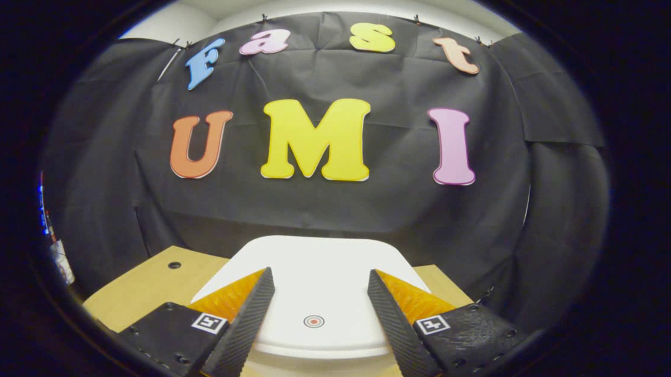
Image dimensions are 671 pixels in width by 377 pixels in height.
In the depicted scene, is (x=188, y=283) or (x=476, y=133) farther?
(x=476, y=133)

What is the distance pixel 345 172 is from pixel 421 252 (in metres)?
0.430

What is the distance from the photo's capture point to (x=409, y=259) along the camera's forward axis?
62.3 cm

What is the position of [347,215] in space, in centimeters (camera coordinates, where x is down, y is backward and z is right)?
(9.7, -59.4, 3.7)

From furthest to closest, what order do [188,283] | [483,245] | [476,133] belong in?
1. [483,245]
2. [476,133]
3. [188,283]

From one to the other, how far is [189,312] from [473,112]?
0.855 m

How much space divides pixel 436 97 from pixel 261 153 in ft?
2.147

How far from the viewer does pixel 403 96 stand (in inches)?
21.99

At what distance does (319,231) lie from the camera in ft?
1.959

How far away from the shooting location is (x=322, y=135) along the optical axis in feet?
1.879

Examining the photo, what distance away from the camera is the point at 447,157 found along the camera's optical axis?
544mm

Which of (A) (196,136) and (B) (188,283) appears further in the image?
(A) (196,136)

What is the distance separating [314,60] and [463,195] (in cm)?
77.0

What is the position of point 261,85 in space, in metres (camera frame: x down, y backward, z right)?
(-0.433, -0.563, -0.262)

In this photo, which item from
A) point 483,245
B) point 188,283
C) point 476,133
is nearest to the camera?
point 188,283

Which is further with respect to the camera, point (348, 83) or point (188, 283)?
point (348, 83)

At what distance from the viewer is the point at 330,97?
22.22 inches

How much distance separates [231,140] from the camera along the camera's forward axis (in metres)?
0.575

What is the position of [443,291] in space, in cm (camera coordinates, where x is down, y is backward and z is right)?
(37.1, -45.8, 35.9)

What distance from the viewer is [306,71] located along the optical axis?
1.836 feet

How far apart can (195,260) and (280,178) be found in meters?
0.507

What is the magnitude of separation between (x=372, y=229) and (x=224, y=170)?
550mm

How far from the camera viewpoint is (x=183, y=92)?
54.6cm
